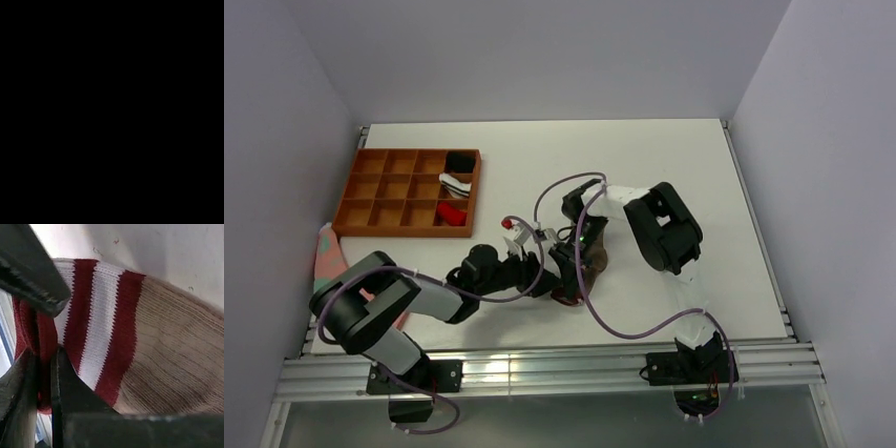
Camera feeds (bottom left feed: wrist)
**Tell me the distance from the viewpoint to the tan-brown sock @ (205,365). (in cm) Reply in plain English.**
In camera coordinates, the tan-brown sock @ (205,365) has a depth of 11 cm.

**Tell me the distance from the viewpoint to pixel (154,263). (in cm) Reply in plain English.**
In camera coordinates, pixel (154,263) has a depth of 12 cm.

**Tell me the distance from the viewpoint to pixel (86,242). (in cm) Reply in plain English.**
In camera coordinates, pixel (86,242) has a depth of 15 cm.

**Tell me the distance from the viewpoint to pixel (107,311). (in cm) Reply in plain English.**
In camera coordinates, pixel (107,311) has a depth of 13 cm.

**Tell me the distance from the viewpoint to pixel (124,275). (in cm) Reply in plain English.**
In camera coordinates, pixel (124,275) has a depth of 12 cm.

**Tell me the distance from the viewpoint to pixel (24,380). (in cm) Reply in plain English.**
In camera coordinates, pixel (24,380) has a depth of 10 cm.

